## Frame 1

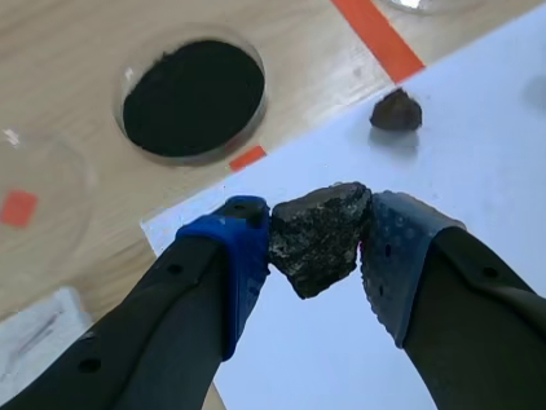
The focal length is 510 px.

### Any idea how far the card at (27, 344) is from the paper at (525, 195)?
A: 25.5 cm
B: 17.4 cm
A: 25.5 cm

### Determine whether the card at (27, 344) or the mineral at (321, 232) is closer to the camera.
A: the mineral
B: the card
A: the mineral

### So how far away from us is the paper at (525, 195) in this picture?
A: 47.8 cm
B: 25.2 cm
B: 25.2 cm

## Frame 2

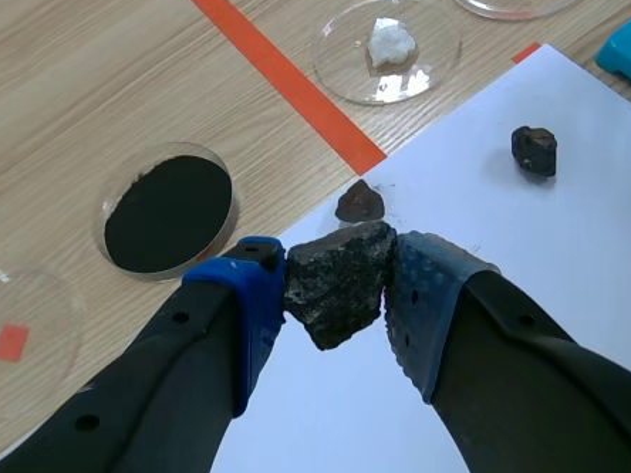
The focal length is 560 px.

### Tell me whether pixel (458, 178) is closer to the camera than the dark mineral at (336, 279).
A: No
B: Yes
A: No

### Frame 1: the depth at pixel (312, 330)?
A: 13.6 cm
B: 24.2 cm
B: 24.2 cm

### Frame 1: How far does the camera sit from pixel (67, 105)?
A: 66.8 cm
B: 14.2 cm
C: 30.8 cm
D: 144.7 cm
C: 30.8 cm

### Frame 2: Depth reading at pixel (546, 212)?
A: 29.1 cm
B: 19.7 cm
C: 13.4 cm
A: 29.1 cm

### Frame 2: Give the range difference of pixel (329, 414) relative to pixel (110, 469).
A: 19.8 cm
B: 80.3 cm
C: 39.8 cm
A: 19.8 cm

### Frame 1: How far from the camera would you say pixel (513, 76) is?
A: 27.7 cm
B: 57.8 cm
A: 27.7 cm

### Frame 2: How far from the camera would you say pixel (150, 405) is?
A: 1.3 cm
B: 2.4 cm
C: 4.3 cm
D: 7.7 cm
D: 7.7 cm

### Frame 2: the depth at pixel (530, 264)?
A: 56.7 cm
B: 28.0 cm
B: 28.0 cm

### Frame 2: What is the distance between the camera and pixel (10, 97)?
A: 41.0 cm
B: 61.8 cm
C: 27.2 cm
A: 41.0 cm

